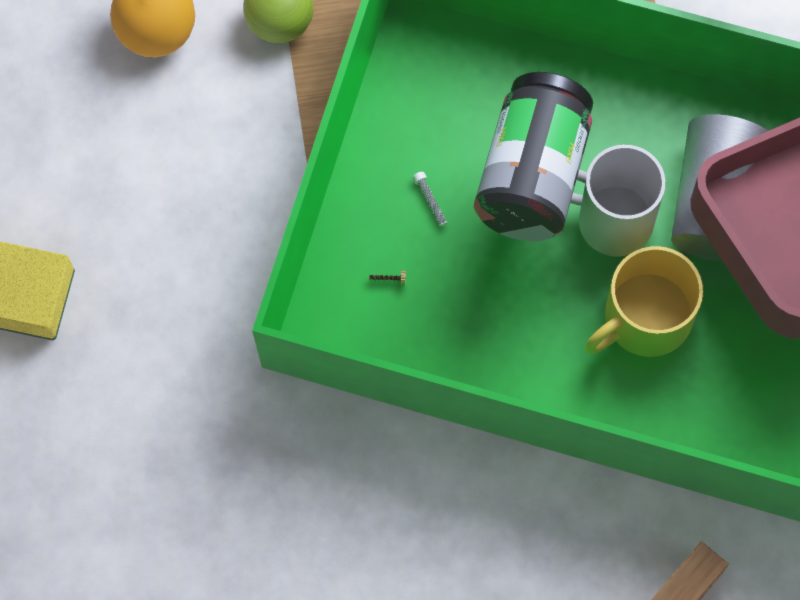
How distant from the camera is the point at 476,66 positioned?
85.46 inches

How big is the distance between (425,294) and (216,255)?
0.200m

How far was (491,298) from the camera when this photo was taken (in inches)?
82.72

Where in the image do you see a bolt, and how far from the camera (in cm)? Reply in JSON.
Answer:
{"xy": [429, 197], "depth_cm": 212.1}

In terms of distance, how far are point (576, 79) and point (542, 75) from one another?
0.549 ft

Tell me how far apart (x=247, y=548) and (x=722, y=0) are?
70.1cm

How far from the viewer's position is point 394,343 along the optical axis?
208.9 centimetres

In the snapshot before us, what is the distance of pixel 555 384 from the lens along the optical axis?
207.6 cm

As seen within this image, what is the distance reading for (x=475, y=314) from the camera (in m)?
2.097

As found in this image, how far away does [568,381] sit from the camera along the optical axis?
2076 mm

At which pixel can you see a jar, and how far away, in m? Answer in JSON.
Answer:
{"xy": [535, 157], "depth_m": 1.966}

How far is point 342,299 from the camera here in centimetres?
210.3

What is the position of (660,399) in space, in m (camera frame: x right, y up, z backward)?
(0.238, -0.091, -2.070)

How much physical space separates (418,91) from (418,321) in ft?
0.754

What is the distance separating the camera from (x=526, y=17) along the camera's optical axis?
215.4 cm

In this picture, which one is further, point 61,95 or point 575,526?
point 61,95

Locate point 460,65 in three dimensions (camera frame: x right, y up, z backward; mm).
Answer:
(58, 225, -2171)
